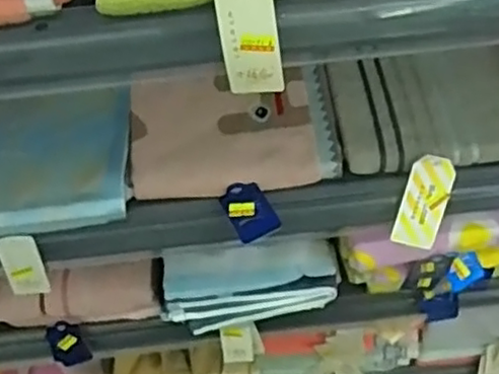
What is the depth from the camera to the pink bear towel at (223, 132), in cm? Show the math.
Opposite edges: (130, 143), (335, 125)
Real span across the line of sight ≈ 19.8 cm
Apparent span = √((335 − 130)² + (143 − 125)²) = 206 px
Focal length ≈ 670 px
Depth = focal length × real span ÷ apparent span = 670 × 19.8 ÷ 206 = 64.4 cm
